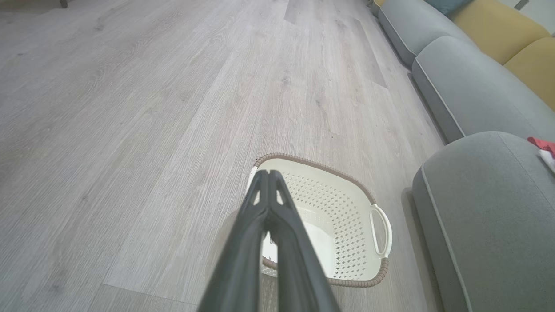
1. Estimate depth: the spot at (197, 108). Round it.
about 27in
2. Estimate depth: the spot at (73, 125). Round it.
about 20in
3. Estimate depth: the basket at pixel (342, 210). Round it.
about 22in
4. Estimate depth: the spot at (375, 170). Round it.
about 33in
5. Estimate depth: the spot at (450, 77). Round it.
about 50in
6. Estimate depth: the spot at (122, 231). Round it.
about 17in
